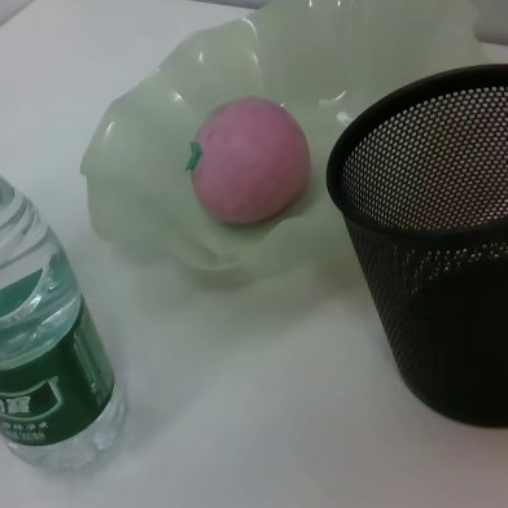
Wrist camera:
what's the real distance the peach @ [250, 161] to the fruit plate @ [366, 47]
~4.4 inches
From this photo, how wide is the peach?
Something like 2.2 inches.
